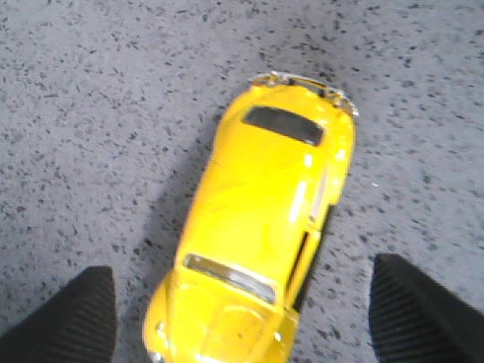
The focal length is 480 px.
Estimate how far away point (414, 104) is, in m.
0.185
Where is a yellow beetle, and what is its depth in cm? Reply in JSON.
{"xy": [256, 239], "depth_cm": 14.9}
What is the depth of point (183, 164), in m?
0.195
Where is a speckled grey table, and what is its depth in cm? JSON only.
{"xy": [57, 100], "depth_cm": 20.9}
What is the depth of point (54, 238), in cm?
19.8
